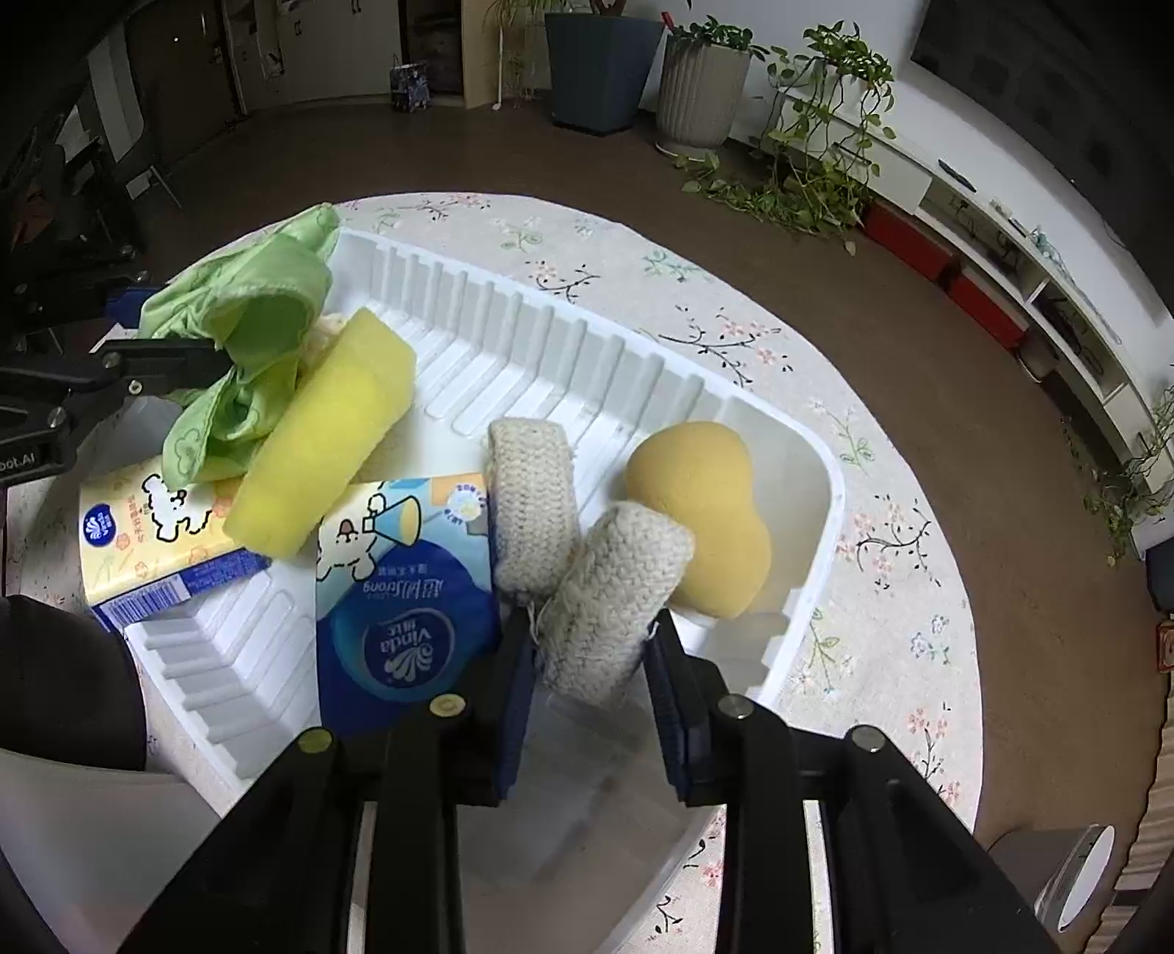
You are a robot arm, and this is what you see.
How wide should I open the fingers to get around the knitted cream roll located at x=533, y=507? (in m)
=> 0.024
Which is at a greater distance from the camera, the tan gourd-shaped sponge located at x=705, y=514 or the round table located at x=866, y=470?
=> round table
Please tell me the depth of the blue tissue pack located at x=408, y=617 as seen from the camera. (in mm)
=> 106
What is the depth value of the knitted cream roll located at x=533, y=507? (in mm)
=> 123
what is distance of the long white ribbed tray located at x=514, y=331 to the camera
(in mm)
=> 165
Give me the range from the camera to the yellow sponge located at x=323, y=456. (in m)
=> 0.104
